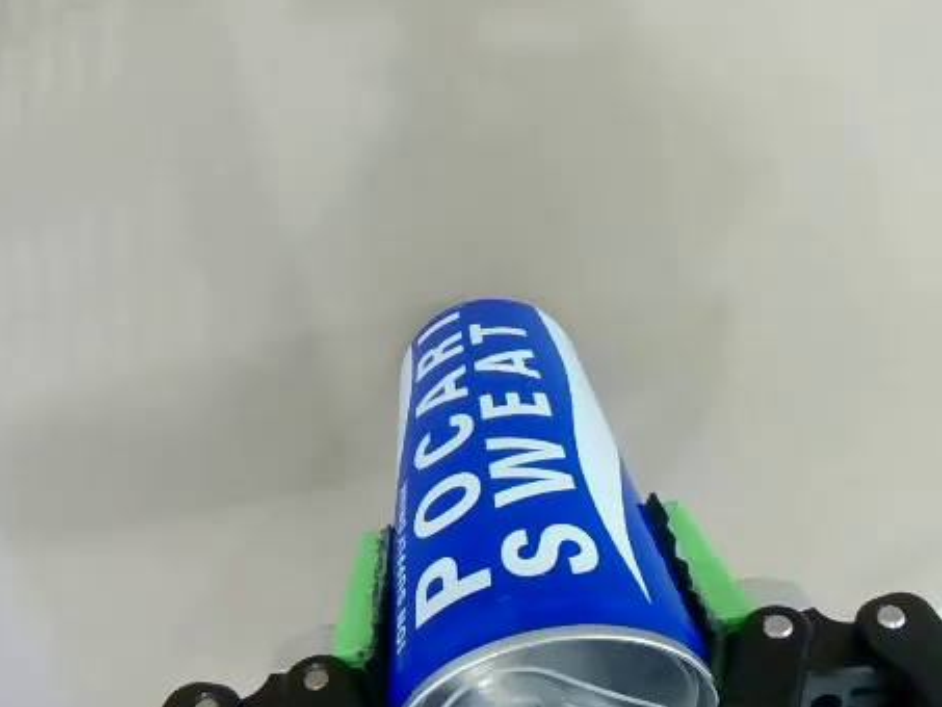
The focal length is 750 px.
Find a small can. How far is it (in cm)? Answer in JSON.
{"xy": [550, 678], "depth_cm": 10.0}
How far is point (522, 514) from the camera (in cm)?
11.8
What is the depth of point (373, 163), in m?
0.193
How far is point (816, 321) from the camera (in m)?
0.223
